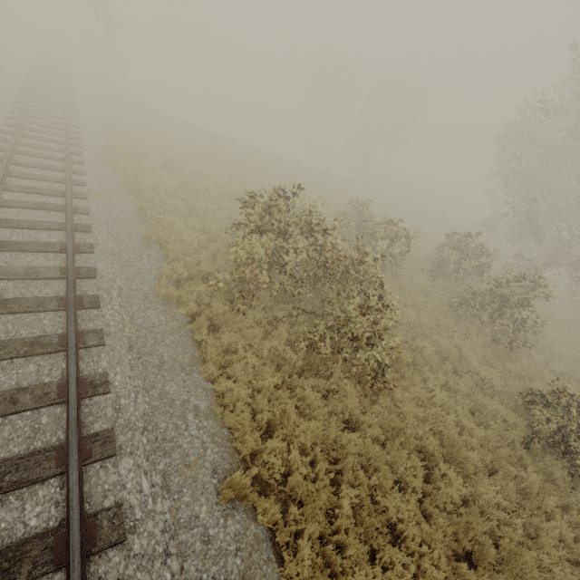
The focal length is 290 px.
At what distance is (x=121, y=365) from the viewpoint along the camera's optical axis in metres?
5.19

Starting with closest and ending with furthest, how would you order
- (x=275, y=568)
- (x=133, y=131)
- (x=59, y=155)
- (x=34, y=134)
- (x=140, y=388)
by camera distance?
1. (x=275, y=568)
2. (x=140, y=388)
3. (x=59, y=155)
4. (x=34, y=134)
5. (x=133, y=131)

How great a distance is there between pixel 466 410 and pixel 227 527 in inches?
272

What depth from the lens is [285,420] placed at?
568cm

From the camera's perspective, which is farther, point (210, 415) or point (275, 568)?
point (210, 415)

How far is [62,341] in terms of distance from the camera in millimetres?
5090

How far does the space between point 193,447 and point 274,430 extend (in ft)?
5.58

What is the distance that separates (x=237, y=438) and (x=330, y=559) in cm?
229

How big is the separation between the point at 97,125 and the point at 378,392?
63.4 feet

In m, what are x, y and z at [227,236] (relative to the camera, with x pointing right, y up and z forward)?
(-2.35, 1.98, 10.80)

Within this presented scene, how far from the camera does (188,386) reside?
216 inches

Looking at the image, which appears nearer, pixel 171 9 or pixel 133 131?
pixel 133 131

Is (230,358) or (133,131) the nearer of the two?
(230,358)

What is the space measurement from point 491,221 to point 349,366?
23.8 meters

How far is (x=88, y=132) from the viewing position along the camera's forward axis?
14.2 meters

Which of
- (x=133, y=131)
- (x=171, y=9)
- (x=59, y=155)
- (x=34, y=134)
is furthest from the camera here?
(x=171, y=9)

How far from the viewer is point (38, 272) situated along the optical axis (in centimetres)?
614

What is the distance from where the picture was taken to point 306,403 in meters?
6.39

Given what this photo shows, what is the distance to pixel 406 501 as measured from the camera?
5.54 meters

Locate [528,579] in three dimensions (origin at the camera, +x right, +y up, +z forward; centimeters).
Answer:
(413, -500, 501)

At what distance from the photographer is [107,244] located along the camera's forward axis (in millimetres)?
7832
